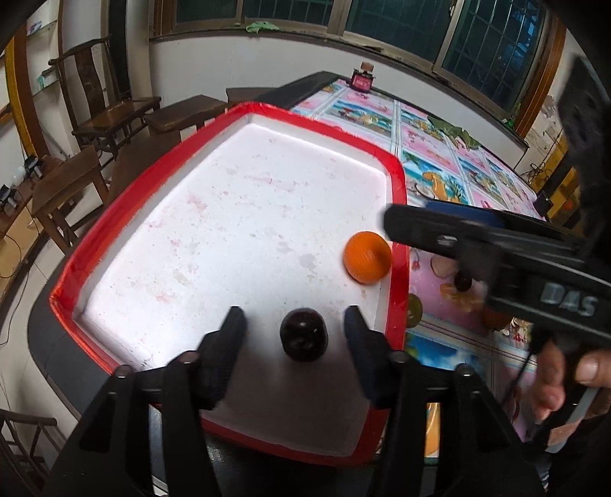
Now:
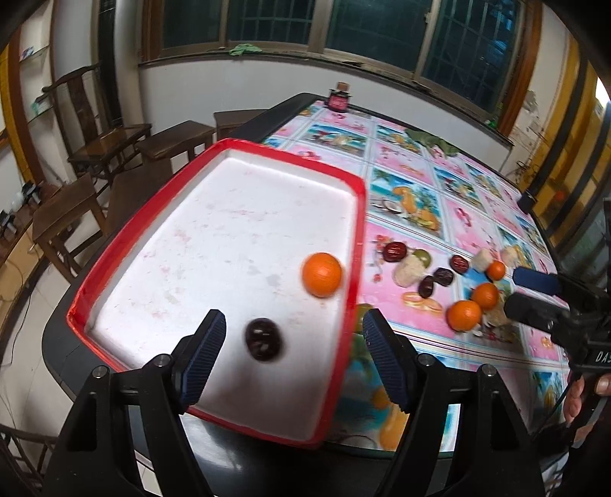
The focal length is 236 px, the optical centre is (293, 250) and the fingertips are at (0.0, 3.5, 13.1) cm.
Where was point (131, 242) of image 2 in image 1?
[133, 209]
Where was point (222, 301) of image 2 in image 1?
[246, 284]
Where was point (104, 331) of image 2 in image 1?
[96, 317]
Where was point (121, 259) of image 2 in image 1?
[120, 229]
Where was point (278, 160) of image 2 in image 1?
[306, 129]
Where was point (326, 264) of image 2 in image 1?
[374, 245]
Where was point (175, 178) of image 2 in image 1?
[190, 140]
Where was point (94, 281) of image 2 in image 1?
[86, 255]
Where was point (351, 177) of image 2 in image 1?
[385, 155]
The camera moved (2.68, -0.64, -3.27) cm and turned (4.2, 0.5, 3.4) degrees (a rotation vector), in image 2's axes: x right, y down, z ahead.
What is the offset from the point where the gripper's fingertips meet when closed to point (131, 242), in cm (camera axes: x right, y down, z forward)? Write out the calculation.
In image 1: (133, 209)
Lens distortion: too large to triangulate
Depth ≈ 18.3 cm
Right of the camera ≈ -15.2 cm
Down from the camera ≈ -0.8 cm
From the fingertips = (right, down, depth) - fingertips = (-15.2, -0.8, 18.3) - (0.0, 3.5, 13.1) = (-15.2, -4.3, 5.2) cm
Would closing now pinch that exact spot? no
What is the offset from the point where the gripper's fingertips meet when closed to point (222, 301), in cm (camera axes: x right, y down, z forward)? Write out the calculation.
In image 1: (246, 284)
Lens distortion: too large to triangulate
Depth ≈ 18.0 cm
Right of the camera ≈ -5.7 cm
Down from the camera ≈ 4.1 cm
From the fingertips = (right, down, depth) - fingertips = (-5.7, 4.1, 18.0) - (0.0, 3.5, 13.1) = (-5.7, 0.6, 4.9) cm
Would closing now pinch that exact spot? no
